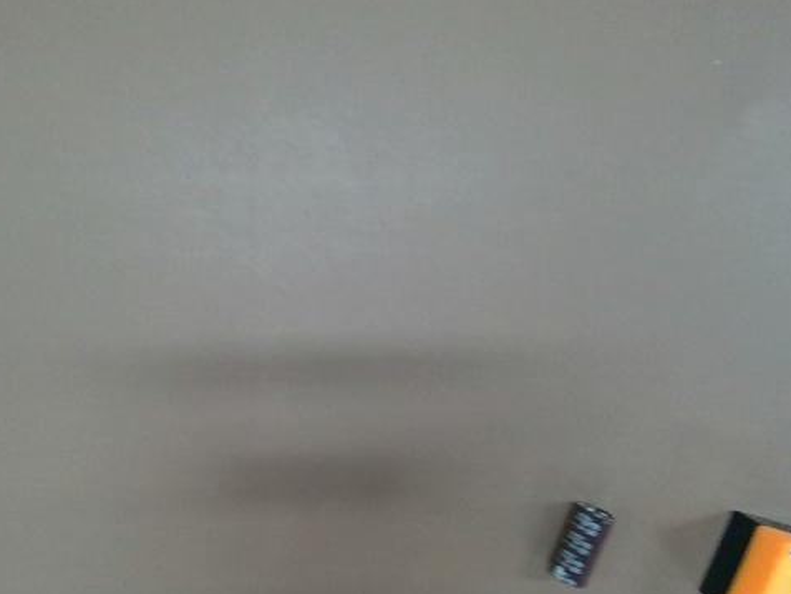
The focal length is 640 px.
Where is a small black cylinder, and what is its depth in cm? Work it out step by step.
Position in the image: (582, 543)
Edges: (564, 583), (595, 505)
Size in pixels = √((595 - 564)² + (583 - 505)²) = 84 px
Real size ≈ 6.6 cm
Depth = focal length · real size / size in pixels = 640 · 6.6 / 84 = 50.3 cm
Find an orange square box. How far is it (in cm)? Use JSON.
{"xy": [785, 588], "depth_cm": 46.4}
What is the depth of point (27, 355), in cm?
48.3
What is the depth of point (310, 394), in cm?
49.1
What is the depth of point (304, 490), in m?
0.507
